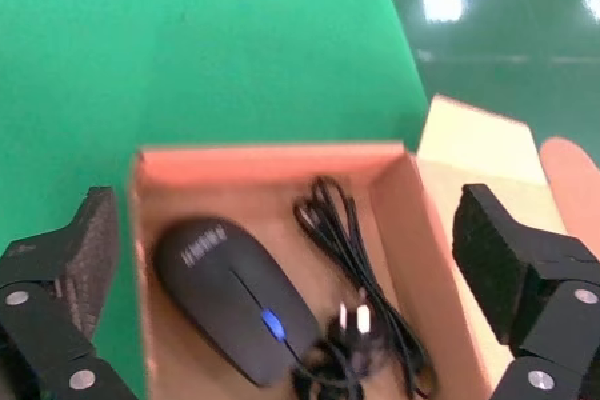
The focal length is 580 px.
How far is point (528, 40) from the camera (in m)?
0.562
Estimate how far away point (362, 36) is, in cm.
48.5
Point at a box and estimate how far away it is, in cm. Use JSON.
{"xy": [239, 182], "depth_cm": 37.6}
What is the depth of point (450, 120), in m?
0.446
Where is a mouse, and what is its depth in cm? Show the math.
Location: (227, 284)
Opposite edges: (174, 224), (298, 363)
Size in pixels = sqrt((298 - 174)^2 + (363 - 224)^2) = 186 px
Real size ≈ 10.5 cm
Depth = focal length * real size / size in pixels = 580 * 10.5 / 186 = 32.7 cm
